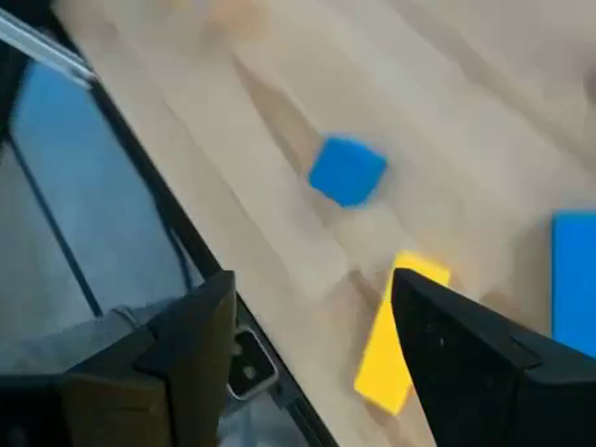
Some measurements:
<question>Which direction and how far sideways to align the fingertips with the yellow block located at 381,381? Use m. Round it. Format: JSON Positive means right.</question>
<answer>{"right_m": 0.05}</answer>
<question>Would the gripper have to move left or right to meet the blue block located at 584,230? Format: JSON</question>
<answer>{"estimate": "right"}</answer>
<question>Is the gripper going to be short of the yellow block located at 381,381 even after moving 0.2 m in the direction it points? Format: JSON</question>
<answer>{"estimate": false}</answer>
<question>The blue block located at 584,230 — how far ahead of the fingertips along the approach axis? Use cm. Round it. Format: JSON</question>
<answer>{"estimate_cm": 8}</answer>
